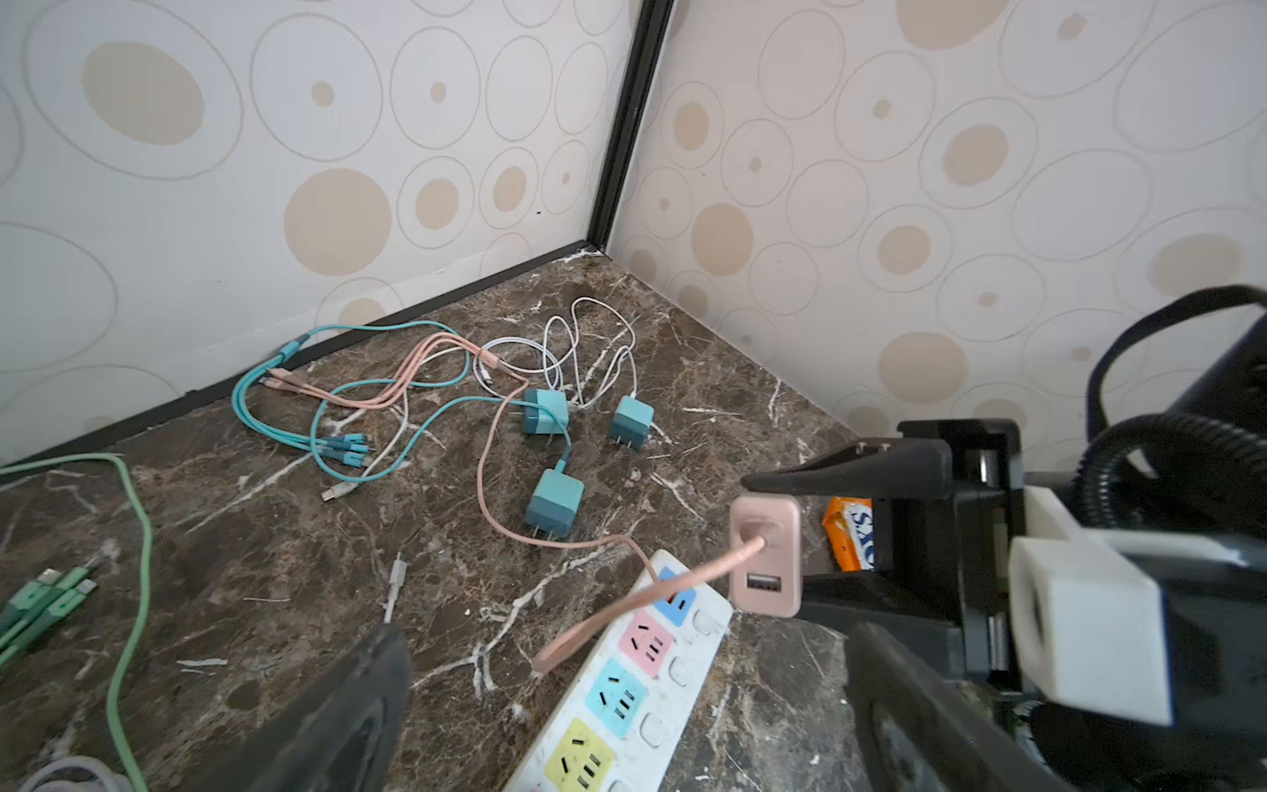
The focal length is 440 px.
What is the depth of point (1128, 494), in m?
0.18
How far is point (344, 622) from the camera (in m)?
0.31
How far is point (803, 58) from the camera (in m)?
0.54
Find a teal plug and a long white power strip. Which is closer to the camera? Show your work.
Teal plug: at (556, 496), depth: about 39.7 cm
Long white power strip: at (604, 746), depth: about 28.7 cm
Depths: 28.7 < 39.7
Closer to the camera: long white power strip
